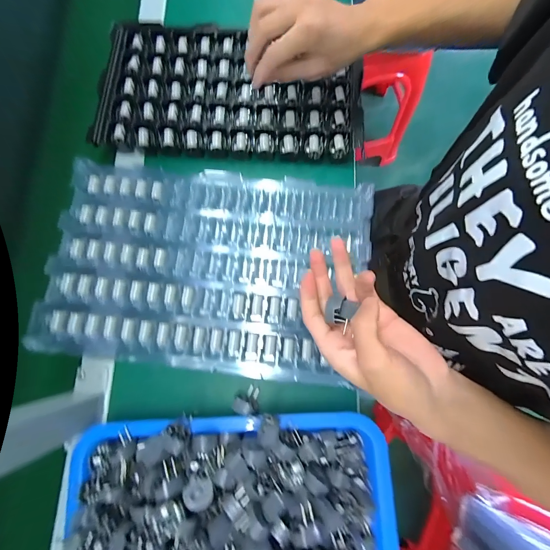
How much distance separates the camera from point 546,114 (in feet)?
0.537

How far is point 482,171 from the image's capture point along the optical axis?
7.93 inches

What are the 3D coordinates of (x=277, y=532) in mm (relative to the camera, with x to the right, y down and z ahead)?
(3, 244, 269)

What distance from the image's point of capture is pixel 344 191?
0.344 meters

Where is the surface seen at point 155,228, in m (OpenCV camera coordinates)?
(-0.143, -0.056, 0.344)

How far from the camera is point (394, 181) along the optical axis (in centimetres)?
133.2

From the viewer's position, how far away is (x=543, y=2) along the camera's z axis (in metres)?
0.233

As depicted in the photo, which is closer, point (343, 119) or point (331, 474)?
point (331, 474)

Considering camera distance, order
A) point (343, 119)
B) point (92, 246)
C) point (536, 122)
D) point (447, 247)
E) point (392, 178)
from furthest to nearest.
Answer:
point (392, 178), point (343, 119), point (92, 246), point (447, 247), point (536, 122)

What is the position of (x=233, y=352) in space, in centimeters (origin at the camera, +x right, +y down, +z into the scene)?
(-4.6, 8.7, 32.0)

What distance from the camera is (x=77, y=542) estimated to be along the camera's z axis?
25.5cm

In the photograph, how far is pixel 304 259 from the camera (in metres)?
0.329

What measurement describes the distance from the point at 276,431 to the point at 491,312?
0.712 feet

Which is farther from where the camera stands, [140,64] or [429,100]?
[429,100]

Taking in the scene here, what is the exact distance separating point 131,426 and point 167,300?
137 mm

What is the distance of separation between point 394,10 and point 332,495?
0.499 m

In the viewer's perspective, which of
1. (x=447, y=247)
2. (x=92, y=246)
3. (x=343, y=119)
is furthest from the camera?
(x=343, y=119)

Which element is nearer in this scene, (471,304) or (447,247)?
(471,304)

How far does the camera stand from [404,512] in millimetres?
1167

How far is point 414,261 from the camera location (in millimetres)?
301

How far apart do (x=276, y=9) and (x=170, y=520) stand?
508 mm

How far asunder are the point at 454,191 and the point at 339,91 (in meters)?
0.244

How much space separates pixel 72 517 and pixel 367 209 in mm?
437
